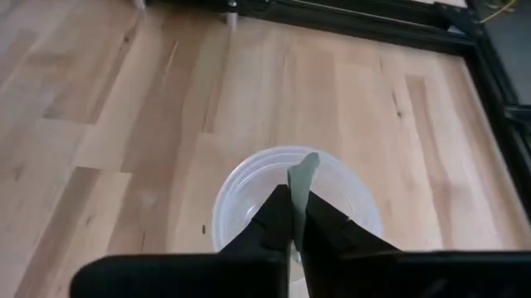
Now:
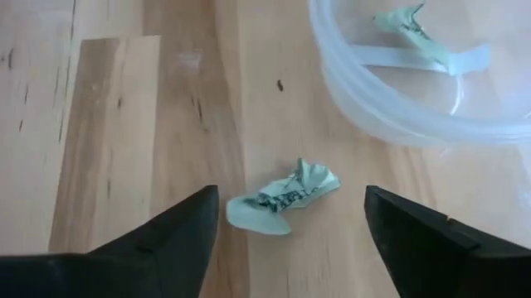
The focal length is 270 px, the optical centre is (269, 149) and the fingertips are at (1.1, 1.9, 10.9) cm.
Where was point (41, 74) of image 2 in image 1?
[37, 190]
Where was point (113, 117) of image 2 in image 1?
[80, 231]
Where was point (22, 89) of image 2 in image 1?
[17, 201]
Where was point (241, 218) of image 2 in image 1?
out of view
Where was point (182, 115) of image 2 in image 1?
[129, 240]
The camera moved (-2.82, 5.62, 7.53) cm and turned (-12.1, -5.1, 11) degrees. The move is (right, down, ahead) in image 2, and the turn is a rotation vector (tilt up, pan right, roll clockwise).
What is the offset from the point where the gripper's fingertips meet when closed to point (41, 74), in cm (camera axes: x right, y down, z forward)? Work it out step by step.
Match in image 1: (37, 190)
Lens distortion: small
Without the rotation = (37, 190) rotated by (12.1, 5.1, -11) degrees = (86, 170)
Parallax in y = 170 - 74 = 96 px
Pixels from centre = 170 - 149 = 21 px
Depth = (focal length * move down - pixels from centre * move ahead) / parallax = (270 * 5.62 - 21 * 7.53) / 96 = (1517.4 - 158.13) / 96 = 1359.27 / 96 = 14.2 cm
Right of the camera: about -12.2 cm
Down from the camera: about -4.0 cm
Offset = (right, down, depth) - fingertips = (-12.2, -4.0, 14.2) - (1.1, 1.9, 10.9) = (-13.3, -5.9, 3.3) cm
Between the fingers? no
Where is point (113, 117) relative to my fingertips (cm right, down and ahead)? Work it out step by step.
Match in image 1: (80, 231)
Lens distortion: small
Without the rotation = (80, 231) rotated by (12.1, 5.1, -11) degrees = (134, 198)
Parallax in y = 198 - 117 = 81 px
Pixels from centre = 198 - 149 = 49 px
Depth = (focal length * move down - pixels from centre * move ahead) / parallax = (270 * 5.62 - 49 * 7.53) / 81 = (1517.4 - 368.97) / 81 = 1148.43 / 81 = 14.2 cm
Right of the camera = (x - centre x) * depth / focal length = (113 - 269) * 14.2 / 270 = -8.2 cm
Down from the camera = (y - centre y) * depth / focal length = (117 - 149) * 14.2 / 270 = -1.7 cm
Offset = (right, down, depth) - fingertips = (-8.2, -1.7, 14.2) - (1.1, 1.9, 10.9) = (-9.3, -3.6, 3.3) cm
Between the fingers? no
